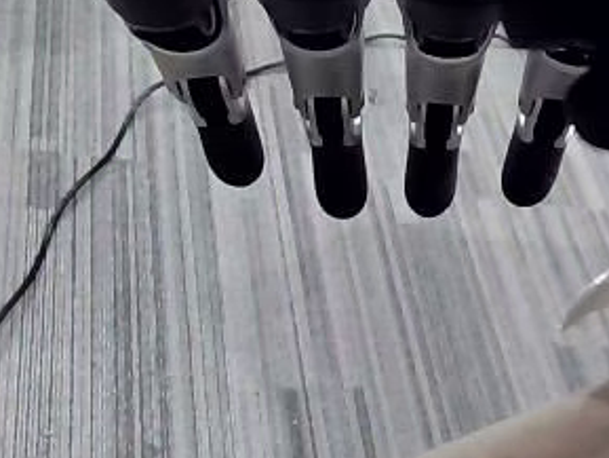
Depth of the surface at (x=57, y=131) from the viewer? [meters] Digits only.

0.787

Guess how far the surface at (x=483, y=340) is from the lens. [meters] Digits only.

0.702

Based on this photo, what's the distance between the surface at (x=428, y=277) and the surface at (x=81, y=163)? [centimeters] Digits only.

39.2

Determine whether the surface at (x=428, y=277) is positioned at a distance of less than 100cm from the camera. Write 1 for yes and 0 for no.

1

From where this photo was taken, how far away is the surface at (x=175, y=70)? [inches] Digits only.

5.4

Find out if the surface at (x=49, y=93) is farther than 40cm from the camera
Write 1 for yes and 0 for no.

1

